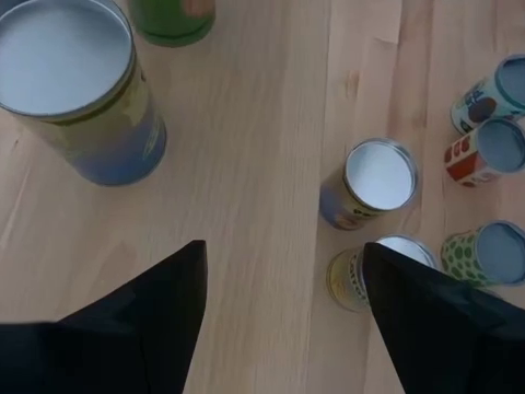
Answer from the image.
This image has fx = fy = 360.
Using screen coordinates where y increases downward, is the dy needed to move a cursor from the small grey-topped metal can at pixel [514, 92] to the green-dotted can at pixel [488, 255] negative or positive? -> positive
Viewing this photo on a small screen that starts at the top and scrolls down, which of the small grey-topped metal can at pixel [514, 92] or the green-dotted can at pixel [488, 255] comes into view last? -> the green-dotted can
